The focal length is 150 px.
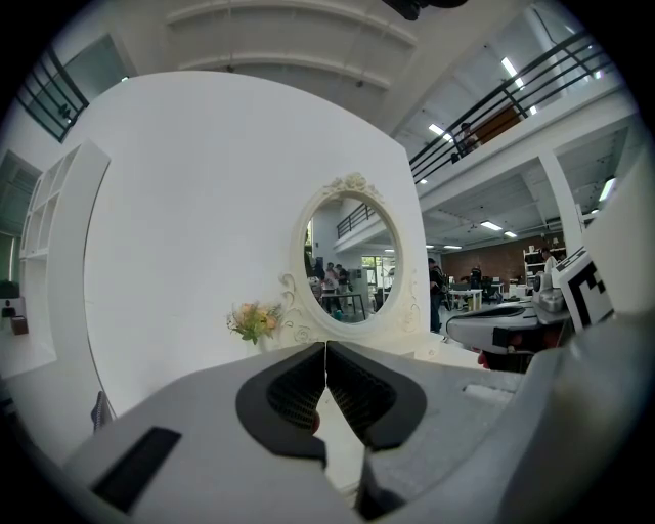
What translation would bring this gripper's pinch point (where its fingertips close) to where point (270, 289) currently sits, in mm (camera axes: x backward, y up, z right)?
(-407, -40, -199)

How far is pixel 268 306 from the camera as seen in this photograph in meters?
0.509

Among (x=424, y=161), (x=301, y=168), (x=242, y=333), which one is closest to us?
(x=242, y=333)

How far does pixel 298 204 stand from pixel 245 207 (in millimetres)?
202

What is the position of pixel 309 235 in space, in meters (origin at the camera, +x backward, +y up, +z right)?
(-0.588, 0.102, -0.062)

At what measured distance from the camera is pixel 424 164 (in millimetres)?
2640

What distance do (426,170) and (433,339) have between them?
3460 millimetres

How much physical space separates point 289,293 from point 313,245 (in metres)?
0.205

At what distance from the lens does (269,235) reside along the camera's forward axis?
1.751 ft

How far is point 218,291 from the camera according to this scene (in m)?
0.468

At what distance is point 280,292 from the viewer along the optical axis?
52.5 cm

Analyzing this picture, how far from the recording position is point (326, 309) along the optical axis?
57.6 cm

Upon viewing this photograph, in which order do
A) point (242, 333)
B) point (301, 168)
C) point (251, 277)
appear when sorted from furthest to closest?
1. point (301, 168)
2. point (251, 277)
3. point (242, 333)

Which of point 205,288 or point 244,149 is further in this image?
point 244,149

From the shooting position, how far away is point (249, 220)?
52.0cm

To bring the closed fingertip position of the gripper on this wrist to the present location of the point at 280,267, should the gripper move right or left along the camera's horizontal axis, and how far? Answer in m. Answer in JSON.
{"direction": "left", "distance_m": 0.166}

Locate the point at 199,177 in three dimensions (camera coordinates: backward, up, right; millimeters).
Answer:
(-486, 351, -523)

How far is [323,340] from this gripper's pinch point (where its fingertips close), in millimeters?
502

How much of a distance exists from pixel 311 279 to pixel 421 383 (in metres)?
0.533

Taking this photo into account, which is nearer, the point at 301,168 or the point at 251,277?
the point at 251,277

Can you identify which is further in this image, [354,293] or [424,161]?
[424,161]

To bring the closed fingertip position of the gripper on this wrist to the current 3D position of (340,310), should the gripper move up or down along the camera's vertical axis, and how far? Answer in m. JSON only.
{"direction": "down", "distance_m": 0.139}

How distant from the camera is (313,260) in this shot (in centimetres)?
58.7

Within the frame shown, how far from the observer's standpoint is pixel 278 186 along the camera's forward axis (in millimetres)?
564

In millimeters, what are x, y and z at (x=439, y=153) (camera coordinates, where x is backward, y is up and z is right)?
(-2387, 2283, 2374)

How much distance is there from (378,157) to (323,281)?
0.764 meters

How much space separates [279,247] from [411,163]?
146.00 inches
